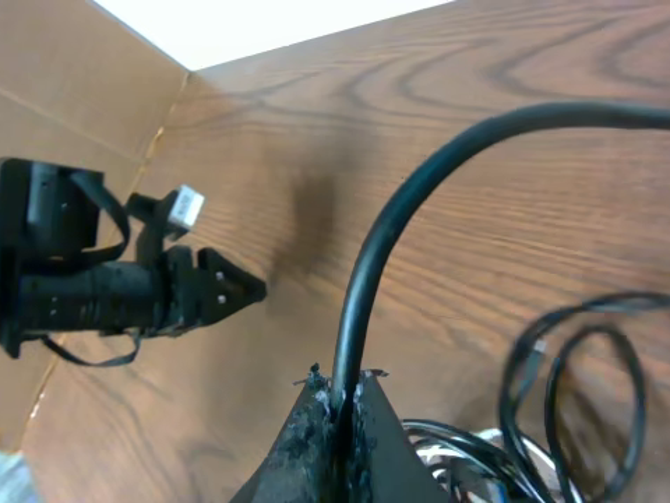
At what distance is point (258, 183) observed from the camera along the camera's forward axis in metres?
0.610

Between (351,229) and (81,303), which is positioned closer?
(81,303)

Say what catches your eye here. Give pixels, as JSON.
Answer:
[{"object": "thin black cable", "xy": [519, 119]}]

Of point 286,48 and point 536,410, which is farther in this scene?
point 286,48

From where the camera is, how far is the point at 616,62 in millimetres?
341

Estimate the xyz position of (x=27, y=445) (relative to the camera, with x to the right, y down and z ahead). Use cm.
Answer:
(-56.2, 35.3, 81.7)

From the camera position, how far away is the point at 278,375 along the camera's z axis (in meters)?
0.460

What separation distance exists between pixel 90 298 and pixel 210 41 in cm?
61.3

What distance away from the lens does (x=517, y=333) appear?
1.051 feet

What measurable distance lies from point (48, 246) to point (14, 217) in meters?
0.027

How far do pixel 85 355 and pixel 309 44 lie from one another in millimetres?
635

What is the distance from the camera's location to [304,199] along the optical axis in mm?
531

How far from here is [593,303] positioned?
0.295 metres

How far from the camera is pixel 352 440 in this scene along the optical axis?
0.071 meters

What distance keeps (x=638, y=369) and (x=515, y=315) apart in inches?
3.17

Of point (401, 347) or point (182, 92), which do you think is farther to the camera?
point (182, 92)

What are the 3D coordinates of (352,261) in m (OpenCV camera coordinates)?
(0.017, 0.010, 0.447)

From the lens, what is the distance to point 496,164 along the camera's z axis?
37.9 centimetres
